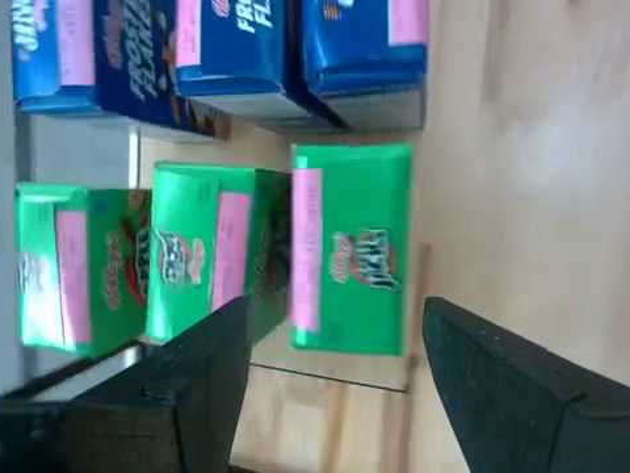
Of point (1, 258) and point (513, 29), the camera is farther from point (1, 258).
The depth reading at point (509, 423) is 2.8 inches.
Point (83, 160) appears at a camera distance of 52.5 inches.
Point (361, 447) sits 12.7 inches from the camera.
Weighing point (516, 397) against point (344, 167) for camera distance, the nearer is point (516, 397).
